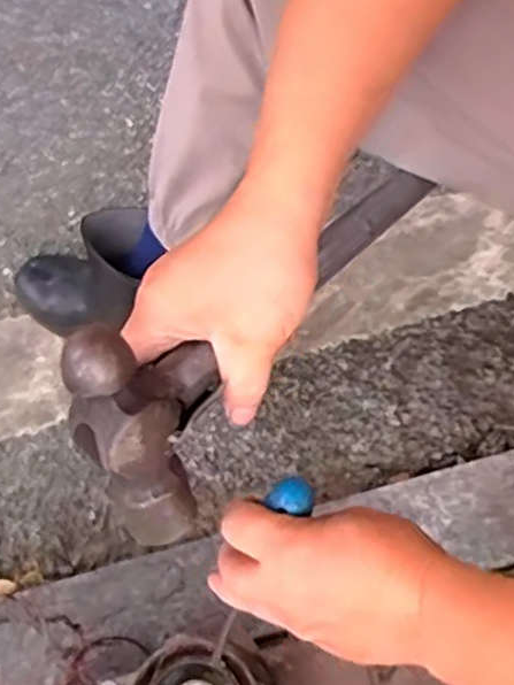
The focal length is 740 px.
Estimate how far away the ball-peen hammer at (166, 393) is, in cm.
40.1
